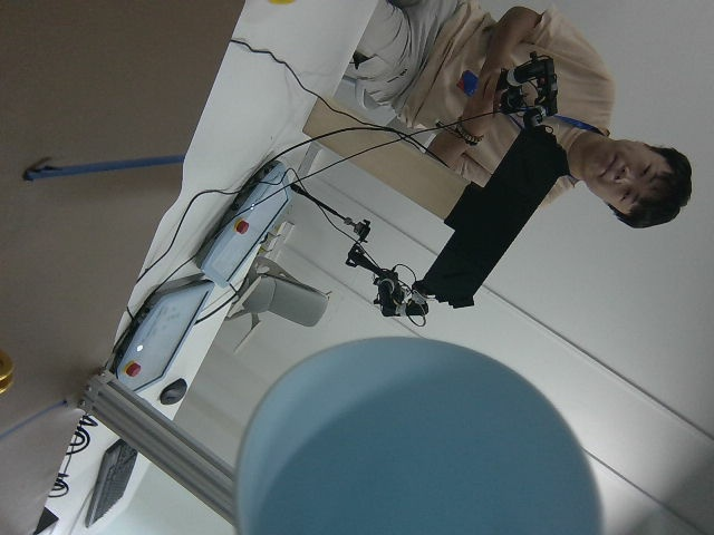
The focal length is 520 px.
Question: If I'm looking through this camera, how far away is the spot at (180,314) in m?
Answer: 1.142 m

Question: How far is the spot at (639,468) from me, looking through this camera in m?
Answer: 2.527 m

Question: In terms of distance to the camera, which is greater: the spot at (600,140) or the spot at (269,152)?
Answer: the spot at (600,140)

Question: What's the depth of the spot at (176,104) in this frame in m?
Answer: 0.569 m

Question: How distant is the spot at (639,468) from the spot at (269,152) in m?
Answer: 2.442 m

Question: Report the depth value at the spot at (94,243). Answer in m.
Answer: 0.583 m

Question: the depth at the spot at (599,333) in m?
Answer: 2.411 m

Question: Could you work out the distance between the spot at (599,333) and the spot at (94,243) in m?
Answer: 2.342 m

